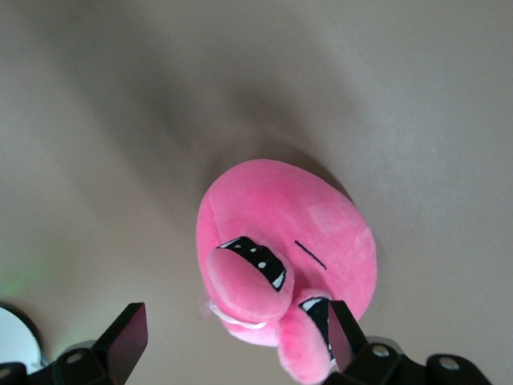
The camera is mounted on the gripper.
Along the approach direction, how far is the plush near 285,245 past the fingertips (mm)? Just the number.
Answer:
75
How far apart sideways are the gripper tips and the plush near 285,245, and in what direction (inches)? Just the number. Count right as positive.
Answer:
1.3
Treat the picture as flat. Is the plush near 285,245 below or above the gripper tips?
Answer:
above
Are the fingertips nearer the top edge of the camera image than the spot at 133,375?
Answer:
yes
